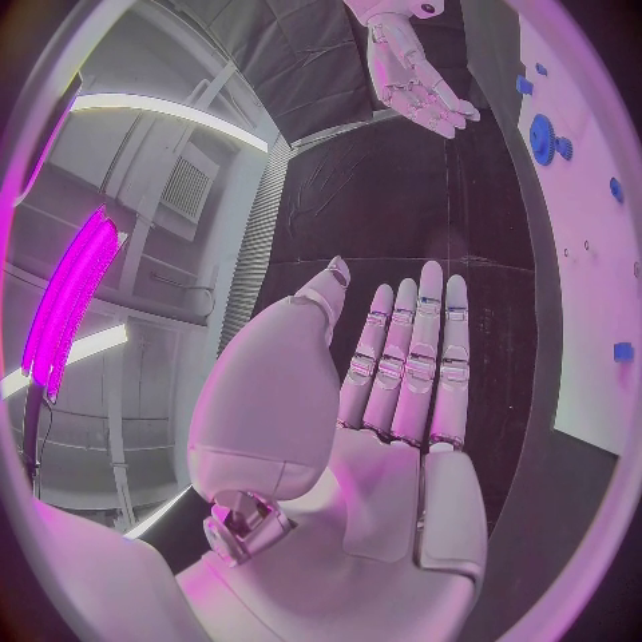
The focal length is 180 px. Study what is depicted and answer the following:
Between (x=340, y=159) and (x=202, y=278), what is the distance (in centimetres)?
147.6

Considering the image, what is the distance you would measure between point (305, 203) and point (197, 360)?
4.623ft

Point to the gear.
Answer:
(545, 139)

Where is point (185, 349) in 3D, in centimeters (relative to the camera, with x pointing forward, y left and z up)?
(142.3, 132.0, -19.8)

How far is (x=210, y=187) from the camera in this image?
1.54m

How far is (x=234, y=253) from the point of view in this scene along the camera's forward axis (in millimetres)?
1403

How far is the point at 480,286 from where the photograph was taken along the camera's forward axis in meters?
0.48

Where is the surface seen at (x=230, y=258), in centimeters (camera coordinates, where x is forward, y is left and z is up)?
(141.1, 80.6, 45.1)

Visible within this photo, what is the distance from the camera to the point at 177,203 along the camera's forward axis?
1.30 metres

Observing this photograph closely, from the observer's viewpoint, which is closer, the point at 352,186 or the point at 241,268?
the point at 352,186

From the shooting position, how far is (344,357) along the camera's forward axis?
724 mm

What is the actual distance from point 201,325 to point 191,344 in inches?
7.55

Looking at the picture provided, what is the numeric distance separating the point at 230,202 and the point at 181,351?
4.204 feet

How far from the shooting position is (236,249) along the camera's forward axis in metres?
1.40

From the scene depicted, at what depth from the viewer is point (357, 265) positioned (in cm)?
76.7

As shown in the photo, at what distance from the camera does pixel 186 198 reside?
136.6 centimetres
